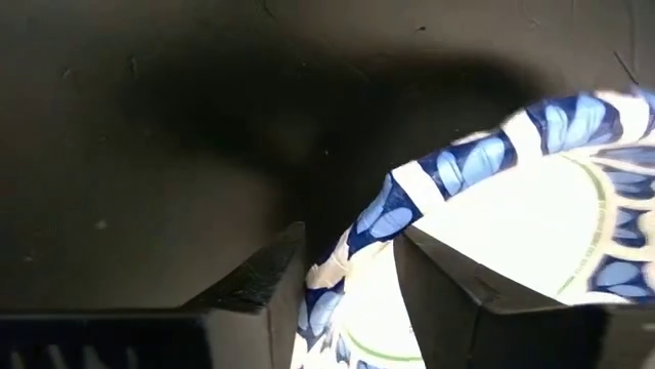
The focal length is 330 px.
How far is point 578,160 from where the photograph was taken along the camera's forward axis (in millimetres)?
129

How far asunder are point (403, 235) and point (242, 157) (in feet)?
0.195

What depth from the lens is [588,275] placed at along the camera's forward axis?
155mm

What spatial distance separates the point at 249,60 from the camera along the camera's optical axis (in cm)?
9.8

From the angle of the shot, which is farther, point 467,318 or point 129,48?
point 129,48

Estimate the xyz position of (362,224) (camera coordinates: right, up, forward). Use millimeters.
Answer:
(10, -11, 88)

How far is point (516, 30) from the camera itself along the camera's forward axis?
0.108 m

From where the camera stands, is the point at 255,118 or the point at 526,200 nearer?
the point at 255,118

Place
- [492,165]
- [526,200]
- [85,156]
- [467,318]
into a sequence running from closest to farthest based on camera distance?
1. [467,318]
2. [492,165]
3. [85,156]
4. [526,200]

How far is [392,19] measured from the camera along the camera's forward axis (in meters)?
0.100

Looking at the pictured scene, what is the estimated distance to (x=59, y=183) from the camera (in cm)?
10.9

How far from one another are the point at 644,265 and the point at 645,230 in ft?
0.054

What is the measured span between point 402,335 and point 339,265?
0.082 m

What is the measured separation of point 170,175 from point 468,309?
0.098 m

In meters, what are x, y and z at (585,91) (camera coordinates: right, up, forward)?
(0.099, 0.035, 0.125)

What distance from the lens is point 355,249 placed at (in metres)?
0.088

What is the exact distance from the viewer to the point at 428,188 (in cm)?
8.2

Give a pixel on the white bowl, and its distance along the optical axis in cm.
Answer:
[512, 220], 14.2 cm
